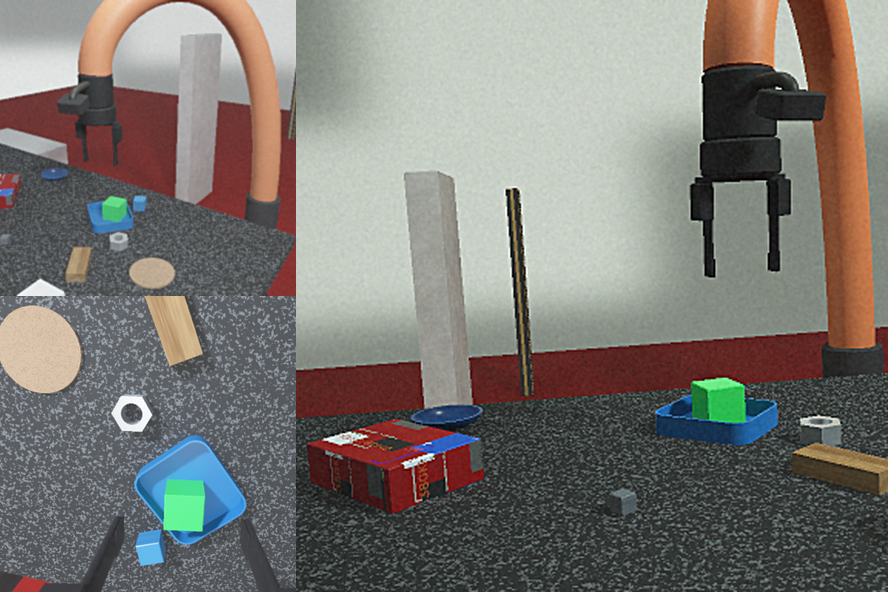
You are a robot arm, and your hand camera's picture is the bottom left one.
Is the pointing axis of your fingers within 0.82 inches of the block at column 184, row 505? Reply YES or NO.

NO

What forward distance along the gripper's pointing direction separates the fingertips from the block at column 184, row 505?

0.130 metres

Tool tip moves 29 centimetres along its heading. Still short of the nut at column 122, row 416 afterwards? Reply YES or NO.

NO

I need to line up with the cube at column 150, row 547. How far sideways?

0.042 metres to the left

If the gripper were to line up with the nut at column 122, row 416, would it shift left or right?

left

